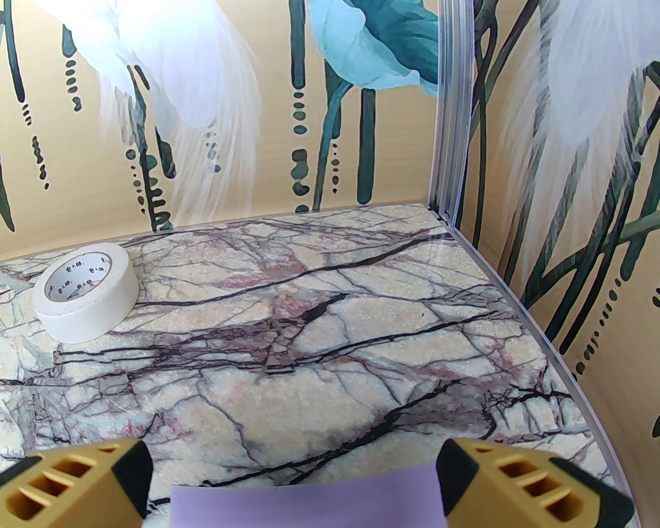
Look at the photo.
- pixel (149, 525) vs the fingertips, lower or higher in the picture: lower
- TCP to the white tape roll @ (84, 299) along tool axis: 0.158 m
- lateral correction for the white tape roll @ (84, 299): left
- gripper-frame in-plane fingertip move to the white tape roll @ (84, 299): left 0.188 m, down 0.058 m
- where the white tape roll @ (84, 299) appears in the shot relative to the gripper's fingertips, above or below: above
